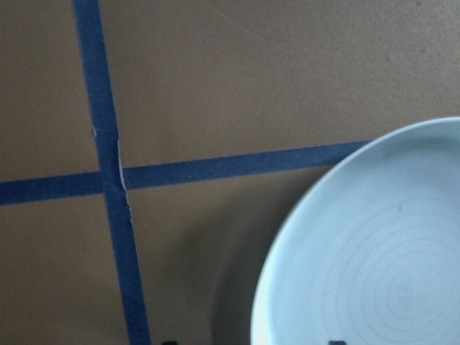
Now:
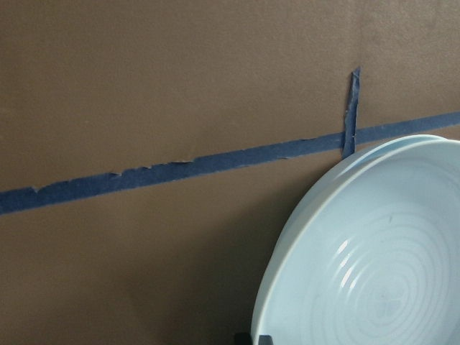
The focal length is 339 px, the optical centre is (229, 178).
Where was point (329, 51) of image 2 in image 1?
out of view
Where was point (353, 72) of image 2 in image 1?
out of view
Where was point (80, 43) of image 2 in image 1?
out of view
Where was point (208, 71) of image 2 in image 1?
out of view
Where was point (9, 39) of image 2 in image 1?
out of view
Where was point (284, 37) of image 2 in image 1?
out of view
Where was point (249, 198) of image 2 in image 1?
out of view
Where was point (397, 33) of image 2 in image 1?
out of view
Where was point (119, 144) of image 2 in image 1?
out of view
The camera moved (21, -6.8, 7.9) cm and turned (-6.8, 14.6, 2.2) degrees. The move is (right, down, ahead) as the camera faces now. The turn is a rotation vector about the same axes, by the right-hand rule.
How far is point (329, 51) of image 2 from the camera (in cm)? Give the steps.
Same point in image 1: out of view, so can't triangulate
Depth by eye ≈ 18.1 cm
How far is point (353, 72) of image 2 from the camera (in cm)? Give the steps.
Same point in image 1: out of view, so can't triangulate
Depth by eye ≈ 19.0 cm
